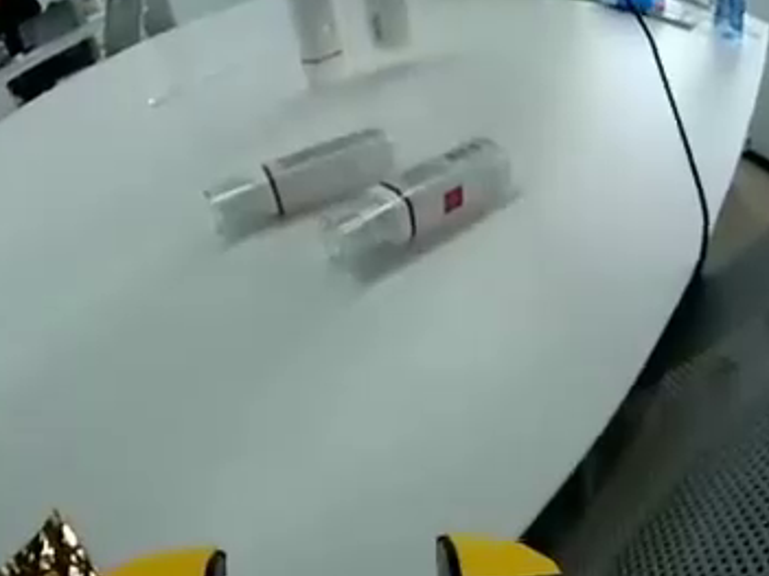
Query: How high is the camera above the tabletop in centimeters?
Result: 16.4
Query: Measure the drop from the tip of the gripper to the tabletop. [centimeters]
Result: 3.8
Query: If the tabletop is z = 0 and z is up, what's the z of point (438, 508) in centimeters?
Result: 0.0
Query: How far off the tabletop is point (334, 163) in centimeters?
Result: 2.3
